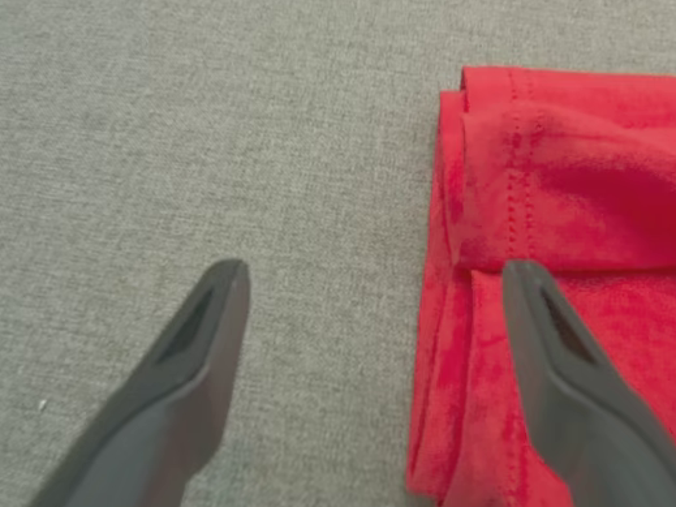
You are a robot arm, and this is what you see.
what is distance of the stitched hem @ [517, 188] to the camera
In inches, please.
5.5 inches.
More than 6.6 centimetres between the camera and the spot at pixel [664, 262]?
Yes.
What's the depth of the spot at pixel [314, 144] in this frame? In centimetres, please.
18.9 centimetres.
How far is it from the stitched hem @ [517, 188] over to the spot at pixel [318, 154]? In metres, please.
0.066 metres.
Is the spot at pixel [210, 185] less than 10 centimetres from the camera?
No.
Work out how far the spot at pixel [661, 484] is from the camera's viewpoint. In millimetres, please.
66 millimetres.
